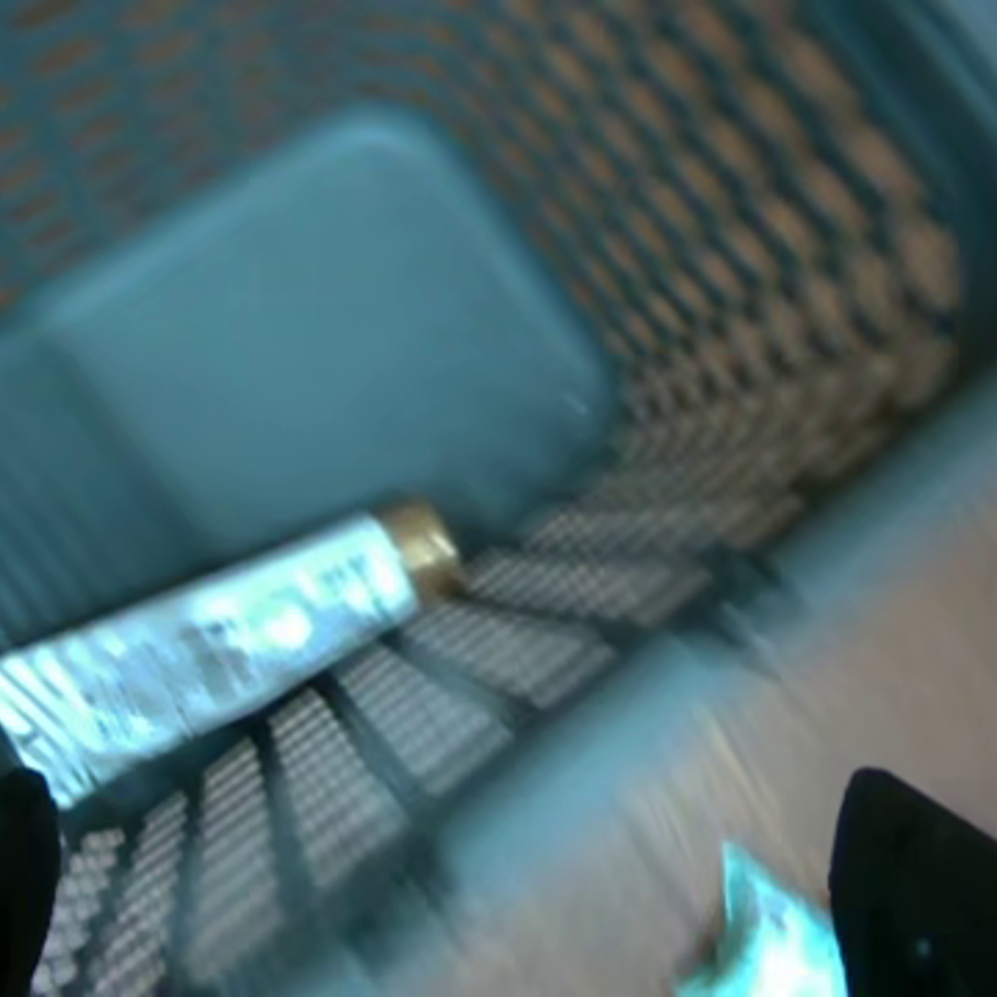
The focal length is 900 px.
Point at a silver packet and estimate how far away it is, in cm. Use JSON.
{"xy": [220, 643], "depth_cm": 40.2}
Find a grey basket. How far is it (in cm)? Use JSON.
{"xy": [870, 167], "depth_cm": 27.9}
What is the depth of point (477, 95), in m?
0.425
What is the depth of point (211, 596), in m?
0.403
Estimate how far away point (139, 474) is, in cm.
45.0
